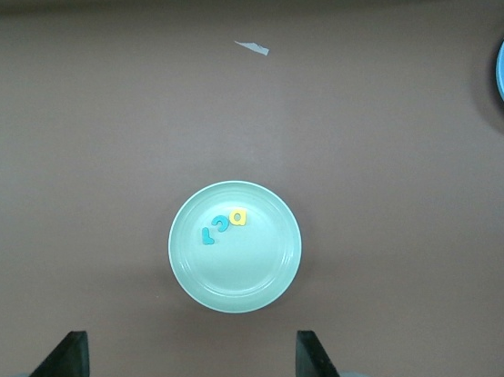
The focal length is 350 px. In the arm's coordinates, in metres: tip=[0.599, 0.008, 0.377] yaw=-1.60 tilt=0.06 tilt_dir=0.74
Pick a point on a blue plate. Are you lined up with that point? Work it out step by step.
Blue plate: pixel (234, 238)
Spot straight below the gripper: (219, 234)
Error right in the picture ≈ 0.022 m
Error up in the picture ≈ -0.006 m
Picture right, in the arm's axes = (cos(yaw), sin(yaw)) = (cos(-1.60), sin(-1.60)) = (-0.029, -1.000)
Picture up, in the arm's axes = (-sin(yaw), cos(yaw)) = (1.000, -0.029)
Move = error right × picture right + error up × picture up = 0.022 × (-0.029, -1.000) + (-0.006) × (1.000, -0.029) = (-0.007, -0.022) m
Goal = tip + move = (0.599, 0.008) + (-0.007, -0.022) = (0.592, -0.014) m
Distance to move = √((-0.007)² + (-0.022)²) = 0.023 m
Lined up (within 0.02 m)? 0.023 ≥ 0.02, so no
